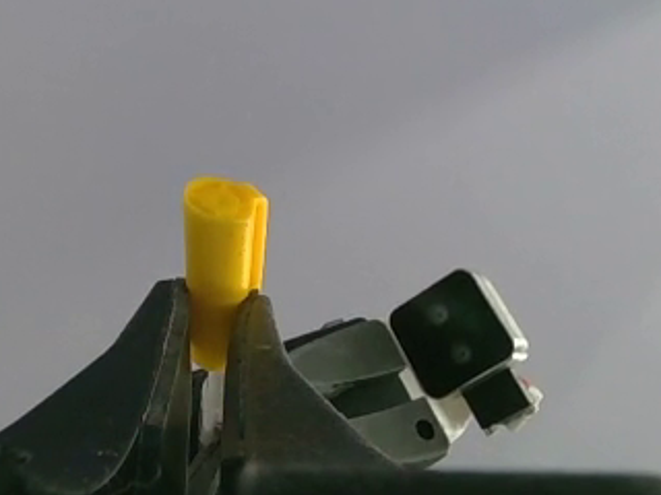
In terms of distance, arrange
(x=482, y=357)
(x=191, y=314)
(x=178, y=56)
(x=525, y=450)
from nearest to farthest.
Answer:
(x=191, y=314) < (x=482, y=357) < (x=178, y=56) < (x=525, y=450)

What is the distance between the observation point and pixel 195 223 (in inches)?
4.99

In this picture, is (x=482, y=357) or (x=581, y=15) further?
(x=581, y=15)

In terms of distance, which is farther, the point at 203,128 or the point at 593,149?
the point at 593,149

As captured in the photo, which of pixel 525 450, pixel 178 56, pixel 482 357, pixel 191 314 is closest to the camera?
pixel 191 314

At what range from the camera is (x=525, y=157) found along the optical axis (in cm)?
78.2

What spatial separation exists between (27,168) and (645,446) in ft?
2.071

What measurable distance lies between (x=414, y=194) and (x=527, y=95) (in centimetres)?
14.4

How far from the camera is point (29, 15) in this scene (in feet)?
2.344

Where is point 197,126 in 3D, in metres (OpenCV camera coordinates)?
(-0.124, -0.112, 0.741)

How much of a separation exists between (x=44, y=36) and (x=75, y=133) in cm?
9.5

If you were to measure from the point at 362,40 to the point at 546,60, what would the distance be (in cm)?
17.6

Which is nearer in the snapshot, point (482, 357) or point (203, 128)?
point (482, 357)

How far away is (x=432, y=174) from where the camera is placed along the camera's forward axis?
770mm

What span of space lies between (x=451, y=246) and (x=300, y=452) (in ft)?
2.313

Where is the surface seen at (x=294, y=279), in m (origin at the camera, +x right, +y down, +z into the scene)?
(-0.035, 0.029, 0.755)

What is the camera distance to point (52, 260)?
724 mm

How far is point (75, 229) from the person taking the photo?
72.6 cm

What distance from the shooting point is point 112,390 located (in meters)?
0.093

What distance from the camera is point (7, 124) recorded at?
714mm

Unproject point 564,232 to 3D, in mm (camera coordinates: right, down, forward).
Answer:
(218, -15, 787)

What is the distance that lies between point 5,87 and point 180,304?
664 millimetres

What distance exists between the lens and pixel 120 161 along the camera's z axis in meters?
0.731
